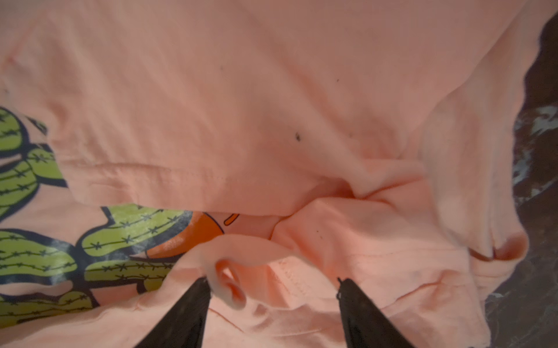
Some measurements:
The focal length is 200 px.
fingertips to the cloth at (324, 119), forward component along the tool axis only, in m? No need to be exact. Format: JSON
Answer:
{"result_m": 0.05}
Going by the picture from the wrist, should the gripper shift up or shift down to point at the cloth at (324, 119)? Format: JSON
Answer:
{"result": "up"}
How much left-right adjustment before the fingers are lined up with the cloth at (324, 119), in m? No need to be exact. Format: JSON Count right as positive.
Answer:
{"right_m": 0.03}
